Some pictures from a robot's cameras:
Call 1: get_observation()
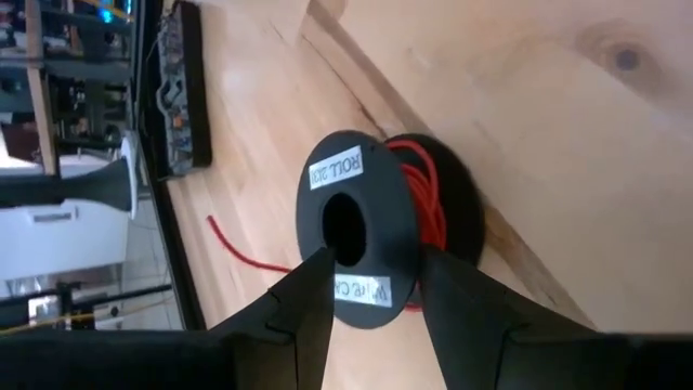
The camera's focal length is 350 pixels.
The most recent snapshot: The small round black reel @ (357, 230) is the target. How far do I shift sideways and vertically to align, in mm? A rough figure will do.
7 millimeters left / 1 millimeter up
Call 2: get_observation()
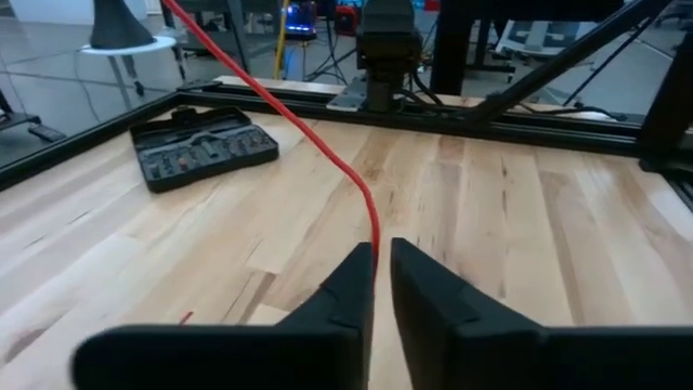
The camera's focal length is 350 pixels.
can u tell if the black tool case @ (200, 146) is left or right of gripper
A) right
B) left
B
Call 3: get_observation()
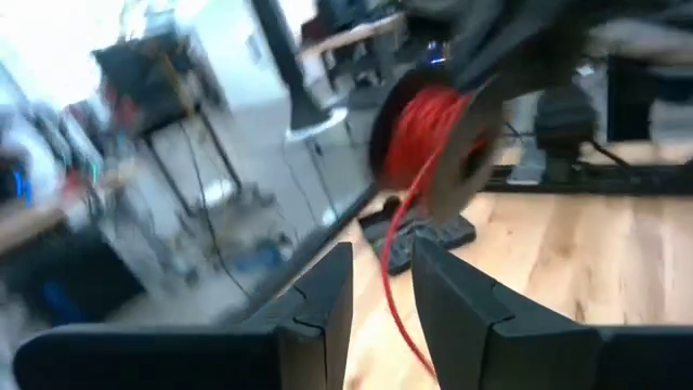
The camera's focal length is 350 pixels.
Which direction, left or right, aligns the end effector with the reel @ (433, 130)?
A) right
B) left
A
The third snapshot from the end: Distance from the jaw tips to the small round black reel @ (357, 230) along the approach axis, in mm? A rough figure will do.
18 millimeters
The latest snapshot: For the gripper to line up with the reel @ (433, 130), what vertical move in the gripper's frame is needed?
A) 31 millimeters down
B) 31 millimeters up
B
